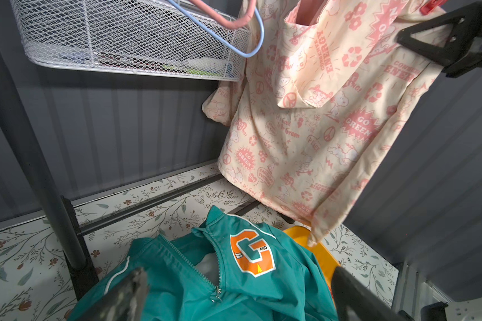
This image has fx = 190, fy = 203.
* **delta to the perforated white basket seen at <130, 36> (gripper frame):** 169 millimetres left, 128 millimetres up, 295 millimetres forward
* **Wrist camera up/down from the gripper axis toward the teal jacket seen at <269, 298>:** down
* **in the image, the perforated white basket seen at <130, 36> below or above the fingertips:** above
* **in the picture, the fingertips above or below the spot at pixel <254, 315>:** above
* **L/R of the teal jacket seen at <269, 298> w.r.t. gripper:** right
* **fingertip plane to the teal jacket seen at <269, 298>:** 114 millimetres
